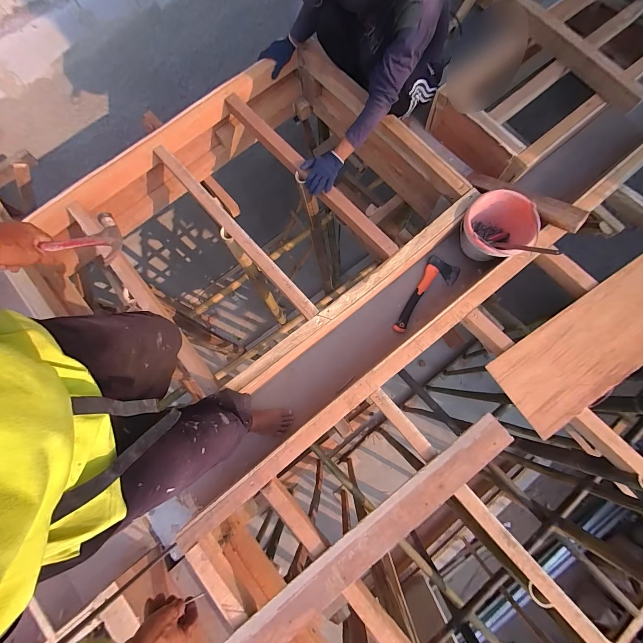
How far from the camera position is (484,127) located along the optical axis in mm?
1250

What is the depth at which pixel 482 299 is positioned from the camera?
3.525 ft

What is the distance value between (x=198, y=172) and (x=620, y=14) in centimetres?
211.1

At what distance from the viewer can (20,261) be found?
0.483 m

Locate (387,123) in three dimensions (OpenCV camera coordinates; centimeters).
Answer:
(26.6, -79.1, 122.7)

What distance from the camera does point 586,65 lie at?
125.1 cm

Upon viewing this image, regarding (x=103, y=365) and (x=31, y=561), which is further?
(x=103, y=365)

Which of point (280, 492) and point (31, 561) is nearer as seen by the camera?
point (31, 561)

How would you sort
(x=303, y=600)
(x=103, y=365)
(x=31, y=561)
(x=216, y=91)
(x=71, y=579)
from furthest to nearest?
1. (x=216, y=91)
2. (x=71, y=579)
3. (x=303, y=600)
4. (x=103, y=365)
5. (x=31, y=561)

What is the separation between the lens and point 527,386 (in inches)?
38.23

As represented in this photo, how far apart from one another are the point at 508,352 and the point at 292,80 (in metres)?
1.508

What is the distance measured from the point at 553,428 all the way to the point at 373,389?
1.861 feet

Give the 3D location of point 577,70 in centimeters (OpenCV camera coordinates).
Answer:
(106.3, -104.0, 127.2)

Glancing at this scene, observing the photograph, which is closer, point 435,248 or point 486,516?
point 486,516

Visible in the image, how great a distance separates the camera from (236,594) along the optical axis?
35.55 inches

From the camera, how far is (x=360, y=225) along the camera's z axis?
1.136 metres

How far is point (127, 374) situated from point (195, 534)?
2.112 feet

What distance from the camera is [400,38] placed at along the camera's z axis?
939mm

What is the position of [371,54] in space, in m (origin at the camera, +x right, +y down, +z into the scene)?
(0.187, -0.999, 1.145)

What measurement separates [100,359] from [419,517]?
0.910m

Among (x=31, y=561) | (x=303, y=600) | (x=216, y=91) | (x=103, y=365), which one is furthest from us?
(x=216, y=91)

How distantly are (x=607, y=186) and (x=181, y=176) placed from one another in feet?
5.537

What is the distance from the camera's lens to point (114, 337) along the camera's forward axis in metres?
0.564
